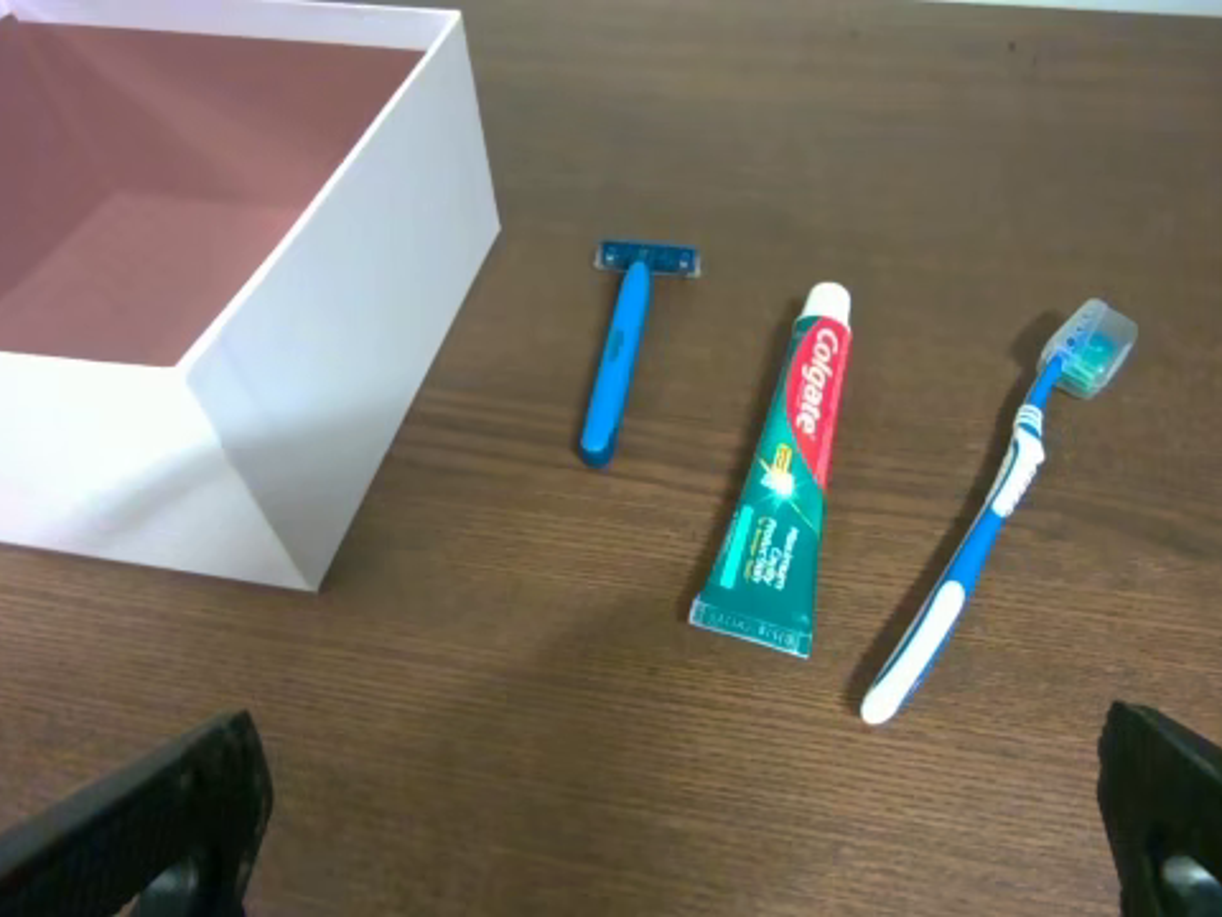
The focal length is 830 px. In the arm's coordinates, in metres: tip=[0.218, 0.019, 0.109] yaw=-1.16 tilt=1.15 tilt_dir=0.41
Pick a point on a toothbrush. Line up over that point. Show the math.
Toothbrush: pixel (1085, 352)
Where the gripper would land: below the picture
Error right in the picture: about 0.149 m
Error up in the picture: about 0.186 m
Picture right, in the arm's axes = (cos(yaw), sin(yaw)) = (cos(-1.16), sin(-1.16)) = (0.399, -0.917)
Picture up, in the arm's axes = (-sin(yaw), cos(yaw)) = (0.917, 0.399)
Move = error right * picture right + error up * picture up = 0.149 * (0.399, -0.917) + 0.186 * (0.917, 0.399) = (0.230, -0.062) m
Target = tip + move = (0.218, 0.019) + (0.230, -0.062) = (0.448, -0.043) m
Length of the move = sqrt(0.230^2 + (-0.062)^2) = 0.238 m
Lined up before the move (within 0.02 m)? 0.238 >= 0.02, so no
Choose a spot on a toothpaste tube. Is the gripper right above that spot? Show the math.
Toothpaste tube: pixel (757, 599)
Where the gripper would land: below the picture
Error right in the picture: about 0.025 m
Error up in the picture: about 0.088 m
Picture right, in the arm's axes = (cos(yaw), sin(yaw)) = (cos(-1.16), sin(-1.16)) = (0.399, -0.917)
Picture up, in the arm's axes = (-sin(yaw), cos(yaw)) = (0.917, 0.399)
Move = error right * picture right + error up * picture up = 0.025 * (0.399, -0.917) + 0.088 * (0.917, 0.399) = (0.091, 0.012) m
Target = tip + move = (0.218, 0.019) + (0.091, 0.012) = (0.309, 0.031) m
Length of the move = sqrt(0.091^2 + 0.012^2) = 0.092 m
Lined up (within 0.02 m)? 0.092 >= 0.02, so no
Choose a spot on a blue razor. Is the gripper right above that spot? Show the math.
Blue razor: pixel (645, 258)
Where the gripper would land: below the picture
Error right in the picture: about -0.010 m
Error up in the picture: about 0.248 m
Picture right, in the arm's axes = (cos(yaw), sin(yaw)) = (cos(-1.16), sin(-1.16)) = (0.399, -0.917)
Picture up, in the arm's axes = (-sin(yaw), cos(yaw)) = (0.917, 0.399)
Move = error right * picture right + error up * picture up = -0.010 * (0.399, -0.917) + 0.248 * (0.917, 0.399) = (0.223, 0.108) m
Target = tip + move = (0.218, 0.019) + (0.223, 0.108) = (0.441, 0.127) m
Length of the move = sqrt(0.223^2 + 0.108^2) = 0.248 m
Lined up (within 0.02 m)? 0.248 >= 0.02, so no
